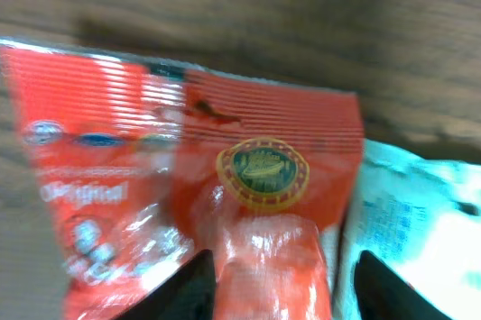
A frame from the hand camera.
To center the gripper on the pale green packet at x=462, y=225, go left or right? right
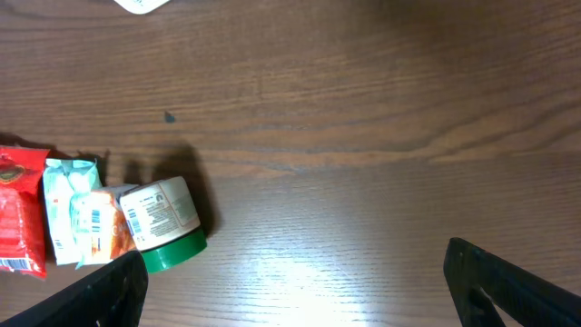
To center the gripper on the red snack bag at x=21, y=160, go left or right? left
